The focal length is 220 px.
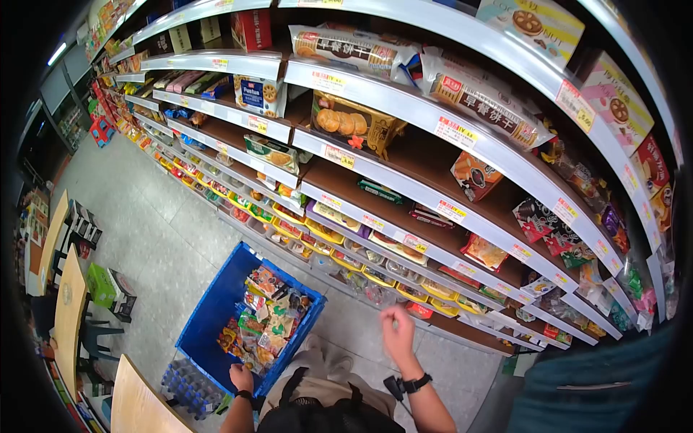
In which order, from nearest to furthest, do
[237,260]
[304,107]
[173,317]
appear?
[304,107] < [237,260] < [173,317]

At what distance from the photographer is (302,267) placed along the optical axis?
1.491m

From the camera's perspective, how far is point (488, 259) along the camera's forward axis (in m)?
0.549

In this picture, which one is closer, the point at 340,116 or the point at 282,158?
the point at 340,116

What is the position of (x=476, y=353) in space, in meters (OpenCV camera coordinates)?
(1.023, 1.080, 1.362)

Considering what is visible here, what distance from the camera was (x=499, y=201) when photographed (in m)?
0.441

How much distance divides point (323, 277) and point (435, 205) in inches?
45.37

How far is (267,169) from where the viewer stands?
67.1 centimetres

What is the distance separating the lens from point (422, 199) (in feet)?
1.446

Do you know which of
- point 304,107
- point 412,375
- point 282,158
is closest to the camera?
point 412,375

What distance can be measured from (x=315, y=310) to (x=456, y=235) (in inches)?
21.93

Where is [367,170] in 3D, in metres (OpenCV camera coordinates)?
(0.034, -0.105, 0.456)

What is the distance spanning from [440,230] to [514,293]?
35.7 cm

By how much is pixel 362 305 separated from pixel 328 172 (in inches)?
43.99

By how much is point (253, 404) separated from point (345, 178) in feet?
2.426

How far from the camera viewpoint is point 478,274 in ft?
1.905

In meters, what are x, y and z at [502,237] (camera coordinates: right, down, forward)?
(0.337, 0.037, 0.411)

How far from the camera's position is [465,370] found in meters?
1.302

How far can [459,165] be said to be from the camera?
0.423 m

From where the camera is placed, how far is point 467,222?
0.427 metres

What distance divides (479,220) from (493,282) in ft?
1.003
